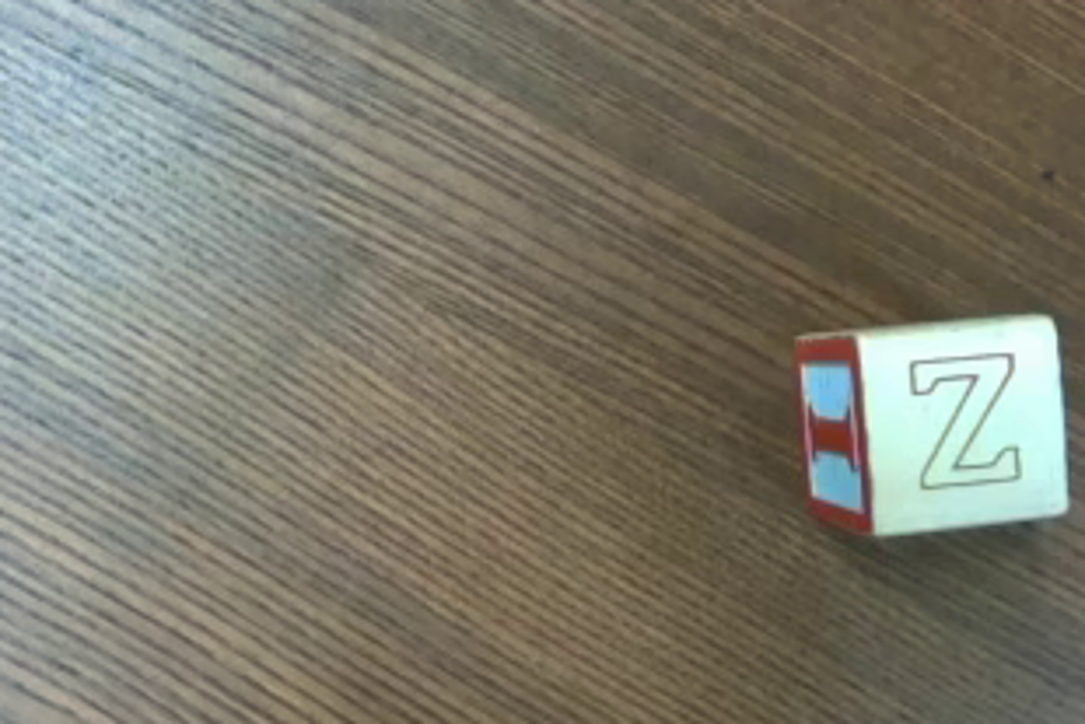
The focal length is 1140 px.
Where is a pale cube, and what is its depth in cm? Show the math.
Position in the image: (932, 396)
Opposite edges: (807, 438), (1061, 415)
Size in the image = √((1061 - 807)² + (438 - 415)²) = 255 px
Actual size ≈ 3.7 cm
Distance from the camera = focal length × actual size / size in the image = 1140 × 3.7 / 255 = 16.5 cm
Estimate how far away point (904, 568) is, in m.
0.196
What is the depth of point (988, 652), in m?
0.198
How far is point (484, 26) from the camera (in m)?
0.186
